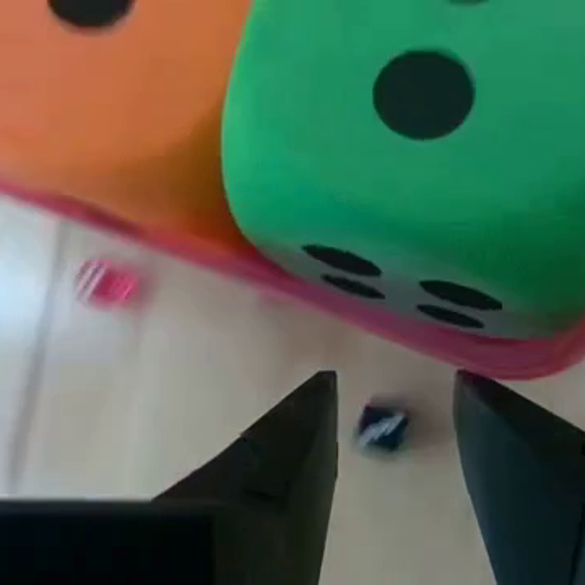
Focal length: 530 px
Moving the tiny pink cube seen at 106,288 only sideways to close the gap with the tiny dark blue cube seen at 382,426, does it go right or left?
right
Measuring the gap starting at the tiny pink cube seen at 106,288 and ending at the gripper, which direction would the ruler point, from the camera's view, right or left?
right
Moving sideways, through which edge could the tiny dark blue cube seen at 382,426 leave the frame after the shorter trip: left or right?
right
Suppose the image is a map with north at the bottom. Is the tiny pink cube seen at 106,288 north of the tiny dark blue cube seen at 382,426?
no
